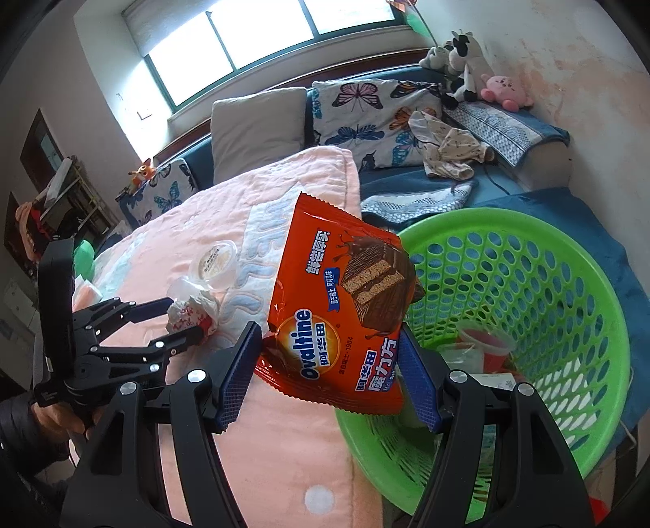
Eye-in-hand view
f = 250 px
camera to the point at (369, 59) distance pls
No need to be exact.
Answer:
1073 millimeters
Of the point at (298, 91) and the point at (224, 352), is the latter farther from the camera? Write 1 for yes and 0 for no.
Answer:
0
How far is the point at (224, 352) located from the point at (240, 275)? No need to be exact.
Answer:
210 millimeters
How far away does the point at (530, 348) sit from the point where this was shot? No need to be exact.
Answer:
232 millimeters
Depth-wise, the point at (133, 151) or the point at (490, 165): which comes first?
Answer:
the point at (490, 165)
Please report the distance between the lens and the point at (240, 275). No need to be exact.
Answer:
288 millimeters
